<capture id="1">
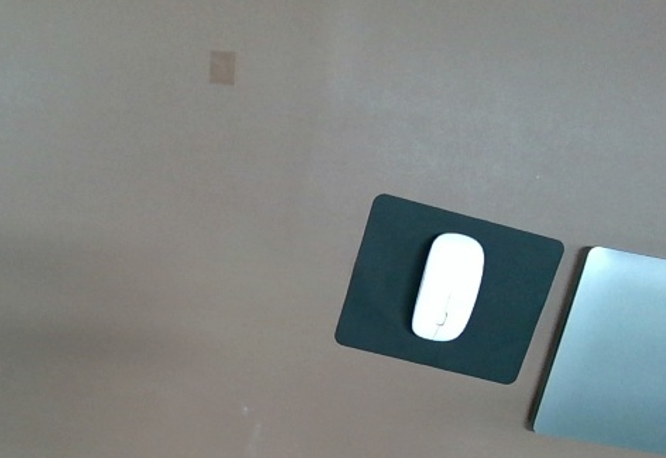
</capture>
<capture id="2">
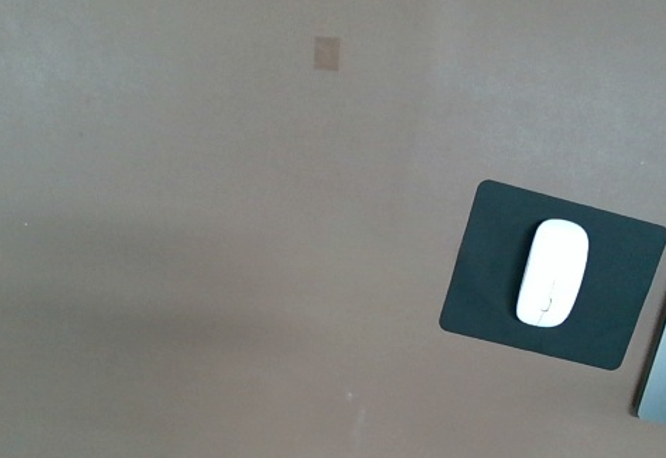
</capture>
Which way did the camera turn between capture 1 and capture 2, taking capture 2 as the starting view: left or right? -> right
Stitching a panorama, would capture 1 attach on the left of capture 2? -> no
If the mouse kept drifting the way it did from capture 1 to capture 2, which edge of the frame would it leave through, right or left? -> right
